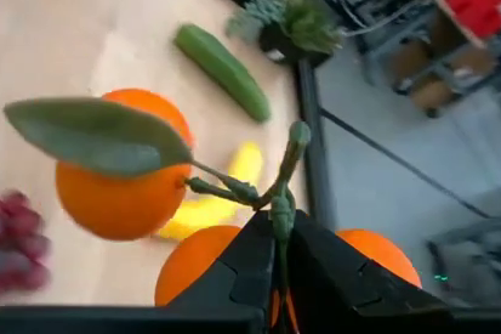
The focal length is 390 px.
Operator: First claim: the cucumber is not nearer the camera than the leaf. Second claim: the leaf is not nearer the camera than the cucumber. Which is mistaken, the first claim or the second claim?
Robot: the second claim
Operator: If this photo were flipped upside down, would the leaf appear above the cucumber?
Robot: yes
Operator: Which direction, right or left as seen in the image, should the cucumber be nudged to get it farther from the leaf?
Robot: right
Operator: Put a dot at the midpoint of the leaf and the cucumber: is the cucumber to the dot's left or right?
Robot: right
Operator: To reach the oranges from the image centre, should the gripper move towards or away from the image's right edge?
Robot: away from
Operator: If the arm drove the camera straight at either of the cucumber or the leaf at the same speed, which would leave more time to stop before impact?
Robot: the cucumber
